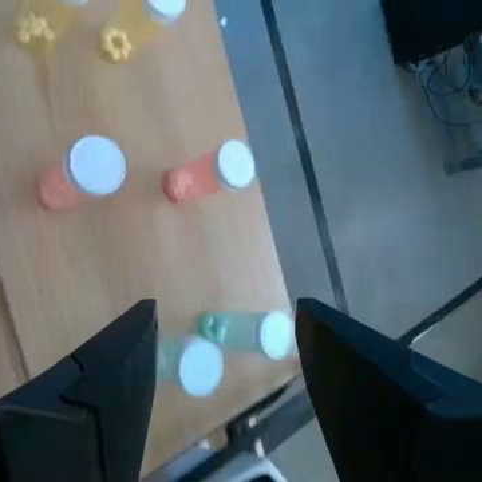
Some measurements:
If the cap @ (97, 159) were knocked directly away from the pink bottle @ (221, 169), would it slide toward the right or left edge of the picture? Left
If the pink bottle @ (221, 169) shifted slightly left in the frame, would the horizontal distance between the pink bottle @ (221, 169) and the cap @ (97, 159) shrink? Yes
